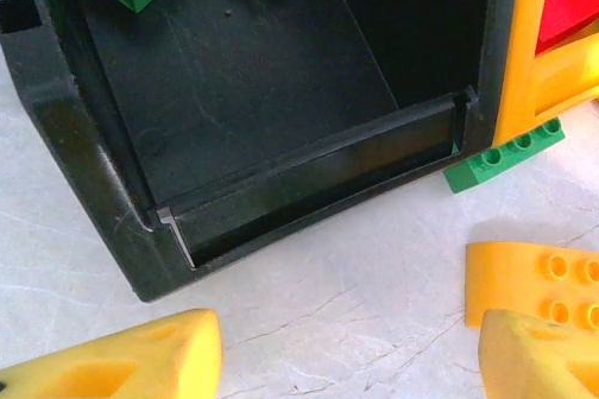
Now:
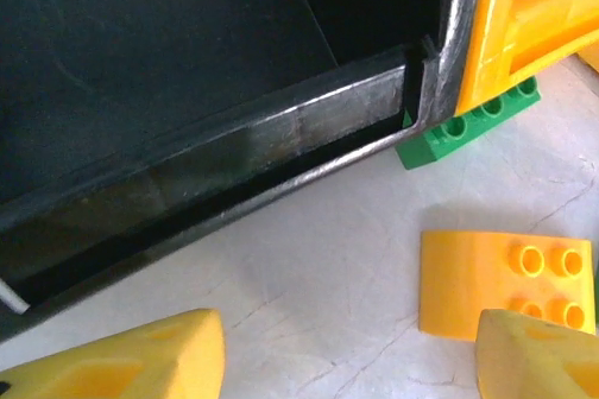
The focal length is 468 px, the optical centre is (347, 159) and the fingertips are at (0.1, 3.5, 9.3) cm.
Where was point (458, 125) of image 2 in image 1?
[495, 156]
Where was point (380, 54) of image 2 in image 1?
[433, 100]
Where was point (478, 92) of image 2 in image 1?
[510, 128]
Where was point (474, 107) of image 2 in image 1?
[508, 141]
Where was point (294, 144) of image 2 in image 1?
[364, 166]
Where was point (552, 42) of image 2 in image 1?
[570, 90]
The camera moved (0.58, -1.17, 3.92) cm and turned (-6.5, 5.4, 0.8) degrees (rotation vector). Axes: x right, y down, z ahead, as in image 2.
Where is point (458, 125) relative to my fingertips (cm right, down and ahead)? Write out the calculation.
Same point in image 1: (495, 156)
Lens distortion: small
Corrected for the turn = (495, 156) rotated by (6.5, -5.4, -0.8) degrees = (448, 102)
Shift in y = 102 − 125 = -23 px
Pixels from centre = 102 − 159 = -57 px
Depth = (focal length × move down − pixels from centre × move ahead) ÷ shift = (468 × (-1.17) − (-57) × 3.92) ÷ (-23) = (-547.56 − (-223.44)) ÷ (-23) = -324.12 ÷ (-23) = 14.1 cm
Right of the camera = (x − centre x) × depth ÷ focal length = (458 − 347) × 14.1 ÷ 468 = 3.3 cm
Down from the camera = (y − centre y) × depth ÷ focal length = (125 − 159) × 14.1 ÷ 468 = -1.0 cm
Offset = (right, down, depth) − fingertips = (3.3, -1.0, 14.1) − (0.1, 3.5, 9.3) = (3.2, -4.5, 4.8) cm
Between the fingers? no
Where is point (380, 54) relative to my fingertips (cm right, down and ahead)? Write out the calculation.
Same point in image 1: (433, 100)
Lens distortion: small
Corrected for the turn = (433, 100) rotated by (6.5, -5.4, -0.8) degrees = (388, 45)
Shift in y = 45 − 54 = -9 px, too small to triangulate
Estimated depth ≈ 10.2 cm
Right of the camera = (x − centre x) × depth ÷ focal length = (380 − 347) × 10.2 ÷ 468 = 0.7 cm
Down from the camera = (y − centre y) × depth ÷ focal length = (54 − 159) × 10.2 ÷ 468 = -2.3 cm
Offset = (right, down, depth) − fingertips = (0.7, -2.3, 10.2) − (0.1, 3.5, 9.3) = (0.6, -5.8, 0.9) cm
Between the fingers? no
